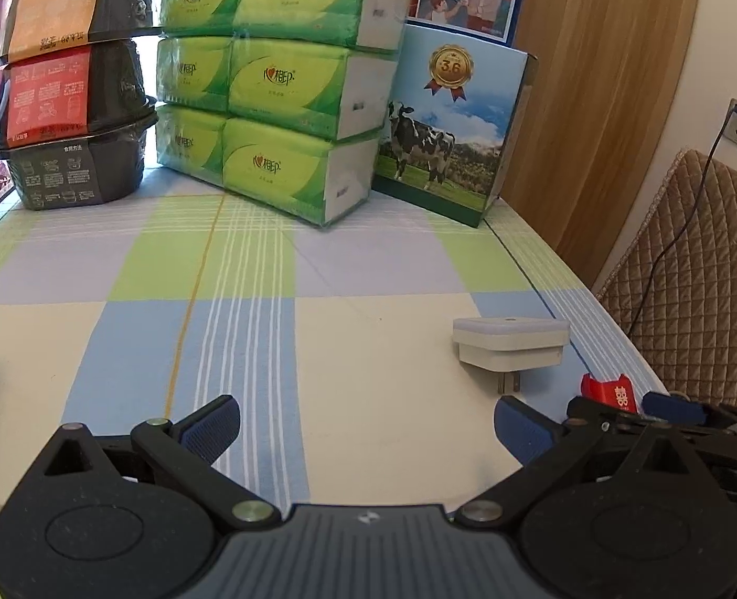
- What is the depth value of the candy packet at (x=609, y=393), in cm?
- ~21.8 centimeters.
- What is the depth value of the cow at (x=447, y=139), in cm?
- ~38.0 centimeters.
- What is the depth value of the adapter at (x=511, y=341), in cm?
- ~21.0 centimeters.
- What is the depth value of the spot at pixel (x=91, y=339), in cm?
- ~21.6 centimeters.
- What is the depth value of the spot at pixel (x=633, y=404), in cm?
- ~22.4 centimeters.
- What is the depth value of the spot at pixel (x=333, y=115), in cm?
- ~29.3 centimeters.
